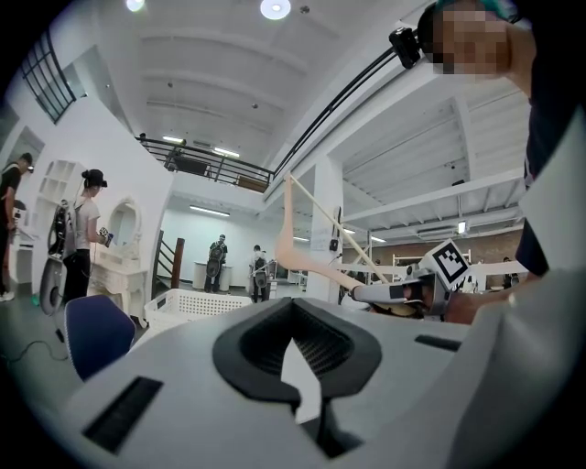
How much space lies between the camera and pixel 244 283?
172.89 inches

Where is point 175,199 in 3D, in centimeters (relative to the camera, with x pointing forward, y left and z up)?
(350.2, 368.1, 108.2)

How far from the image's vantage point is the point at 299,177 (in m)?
1.947

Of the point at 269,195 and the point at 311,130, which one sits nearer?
the point at 311,130

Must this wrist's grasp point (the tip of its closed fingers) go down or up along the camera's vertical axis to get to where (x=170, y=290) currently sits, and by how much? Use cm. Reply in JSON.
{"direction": "down", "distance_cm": 18.7}

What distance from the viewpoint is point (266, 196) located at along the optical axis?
11.099 feet

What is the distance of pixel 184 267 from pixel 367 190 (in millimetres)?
5278

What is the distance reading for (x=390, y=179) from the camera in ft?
6.654

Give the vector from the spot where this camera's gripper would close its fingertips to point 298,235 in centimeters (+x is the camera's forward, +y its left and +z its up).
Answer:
(500.3, -18.8, -3.0)

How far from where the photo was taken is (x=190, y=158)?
3036mm

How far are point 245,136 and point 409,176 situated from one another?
237.62 inches

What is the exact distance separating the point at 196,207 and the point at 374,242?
21.929 ft

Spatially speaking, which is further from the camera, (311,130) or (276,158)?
(276,158)

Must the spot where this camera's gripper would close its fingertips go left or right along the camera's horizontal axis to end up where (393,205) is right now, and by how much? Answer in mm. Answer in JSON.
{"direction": "right", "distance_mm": 729}

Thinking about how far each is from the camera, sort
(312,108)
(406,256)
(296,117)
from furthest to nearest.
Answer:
(406,256) > (296,117) > (312,108)

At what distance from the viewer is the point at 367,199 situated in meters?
2.660

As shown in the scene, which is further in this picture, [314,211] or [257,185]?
[257,185]

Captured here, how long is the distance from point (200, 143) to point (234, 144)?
1.574 m

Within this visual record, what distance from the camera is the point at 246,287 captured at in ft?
14.444

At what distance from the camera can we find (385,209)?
0.925m

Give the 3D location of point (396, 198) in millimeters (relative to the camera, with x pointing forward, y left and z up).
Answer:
(2567, -2261, 775)

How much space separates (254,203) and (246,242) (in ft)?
4.981

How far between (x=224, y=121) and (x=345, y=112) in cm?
540.8

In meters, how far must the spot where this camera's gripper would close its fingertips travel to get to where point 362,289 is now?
0.125

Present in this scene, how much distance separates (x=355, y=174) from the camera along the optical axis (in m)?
2.098

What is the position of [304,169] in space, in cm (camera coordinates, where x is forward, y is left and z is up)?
(185.5, -16.6, 92.2)

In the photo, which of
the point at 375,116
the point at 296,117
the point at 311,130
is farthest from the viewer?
the point at 296,117
